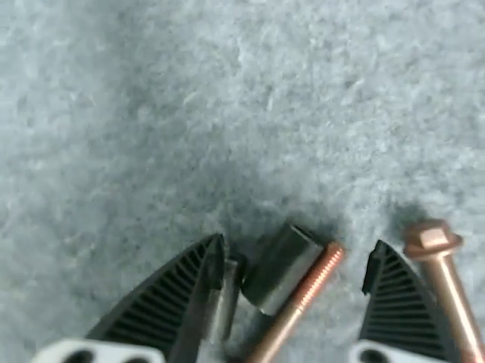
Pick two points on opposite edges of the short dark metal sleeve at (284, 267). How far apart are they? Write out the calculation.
Actual size ≈ 1.9 cm
Edges: (261, 250), (300, 279)
Size in pixels = √((300 - 261)² + (279 - 250)²) = 49 px
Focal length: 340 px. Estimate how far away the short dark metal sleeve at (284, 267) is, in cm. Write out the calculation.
Depth = focal length · actual size / size in pixels = 340 · 1.9 / 49 = 13.2 cm
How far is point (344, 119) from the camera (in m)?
0.140
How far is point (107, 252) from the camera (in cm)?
16.0
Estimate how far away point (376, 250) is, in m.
0.113
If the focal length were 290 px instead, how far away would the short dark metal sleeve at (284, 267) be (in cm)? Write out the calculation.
Depth = focal length · actual size / size in pixels = 290 · 1.9 / 49 = 11.2 cm
